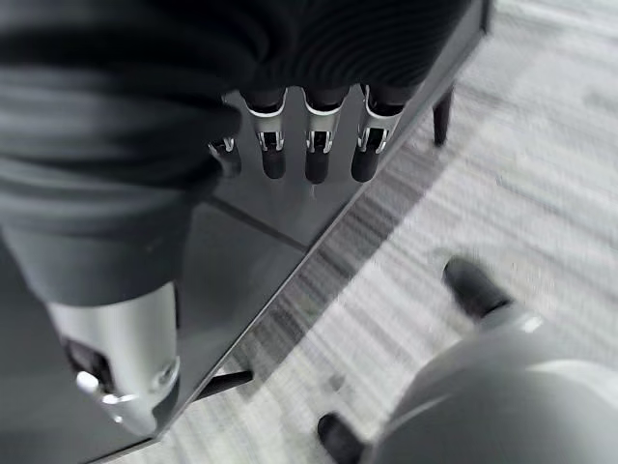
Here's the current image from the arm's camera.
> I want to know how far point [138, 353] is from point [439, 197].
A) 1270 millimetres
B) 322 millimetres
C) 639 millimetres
C) 639 millimetres
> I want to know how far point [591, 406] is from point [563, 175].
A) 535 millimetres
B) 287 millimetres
A) 535 millimetres
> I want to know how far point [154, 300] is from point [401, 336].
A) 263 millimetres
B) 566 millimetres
B) 566 millimetres
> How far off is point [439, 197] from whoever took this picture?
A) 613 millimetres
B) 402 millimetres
A) 613 millimetres
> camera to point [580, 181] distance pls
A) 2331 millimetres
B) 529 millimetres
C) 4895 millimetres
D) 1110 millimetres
B) 529 millimetres
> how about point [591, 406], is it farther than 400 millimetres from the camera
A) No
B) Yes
A) No
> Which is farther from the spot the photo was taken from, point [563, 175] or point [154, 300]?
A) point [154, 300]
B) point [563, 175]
B) point [563, 175]
